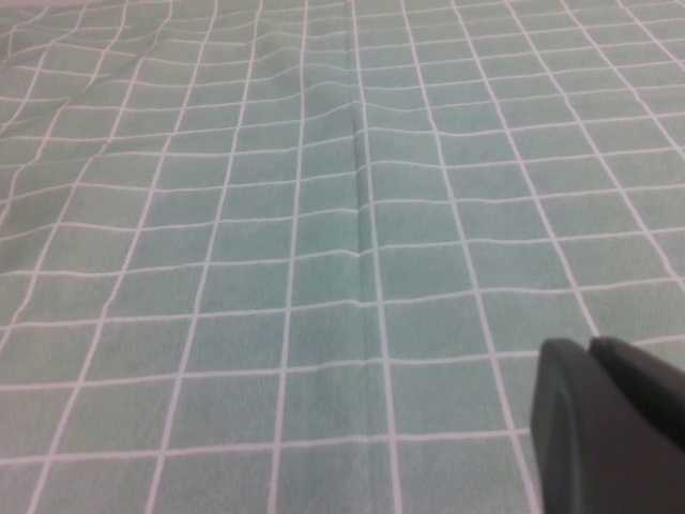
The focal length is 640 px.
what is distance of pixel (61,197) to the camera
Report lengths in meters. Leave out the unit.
0.418
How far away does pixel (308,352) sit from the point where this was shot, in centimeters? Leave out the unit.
29.7
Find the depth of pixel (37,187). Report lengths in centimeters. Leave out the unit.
43.0
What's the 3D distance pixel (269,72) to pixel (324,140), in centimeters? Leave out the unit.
12.4
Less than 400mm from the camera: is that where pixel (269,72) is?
no
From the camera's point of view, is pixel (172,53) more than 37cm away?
yes
